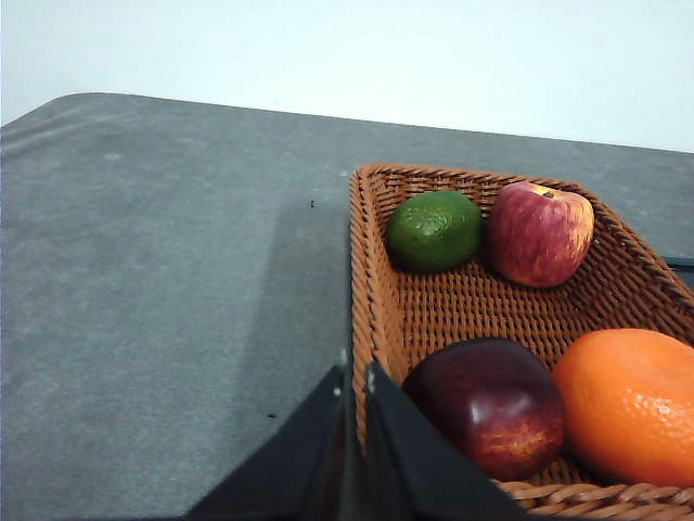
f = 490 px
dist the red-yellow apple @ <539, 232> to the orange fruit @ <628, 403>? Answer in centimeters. ~14.7 centimeters
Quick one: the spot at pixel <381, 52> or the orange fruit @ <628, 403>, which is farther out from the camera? the spot at pixel <381, 52>
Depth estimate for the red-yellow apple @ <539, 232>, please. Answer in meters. ~0.328 meters
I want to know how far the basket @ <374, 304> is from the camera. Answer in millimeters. ~240 millimeters
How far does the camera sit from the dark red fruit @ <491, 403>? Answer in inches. ~7.6 inches
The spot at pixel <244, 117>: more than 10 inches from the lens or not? yes
